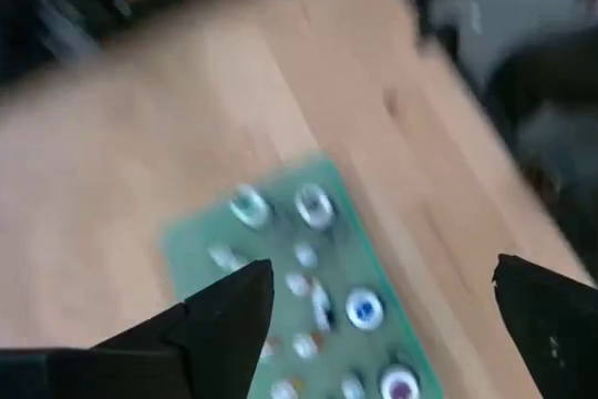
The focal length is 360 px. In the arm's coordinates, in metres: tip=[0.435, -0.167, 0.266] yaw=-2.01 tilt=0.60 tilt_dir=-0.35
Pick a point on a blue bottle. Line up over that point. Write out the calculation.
Blue bottle: pixel (364, 308)
Where the gripper would land: (376, 285)
Offset right in the picture ≈ -0.012 m
Offset up in the picture ≈ -0.023 m
Picture right, in the arm's axes = (cos(yaw), sin(yaw)) = (cos(-2.01), sin(-2.01)) = (-0.425, -0.905)
Picture up, in the arm's axes = (-sin(yaw), cos(yaw)) = (0.905, -0.425)
Move = offset right * picture right + offset up * picture up = -0.012 * (-0.425, -0.905) + (-0.023) * (0.905, -0.425) = (-0.016, 0.021) m
New position = tip + move = (0.435, -0.167) + (-0.016, 0.021) = (0.419, -0.146) m
Length of the move = sqrt((-0.016)^2 + 0.021^2) = 0.026 m
Lined up to begin with (within 0.02 m)? 0.026 >= 0.02, so no
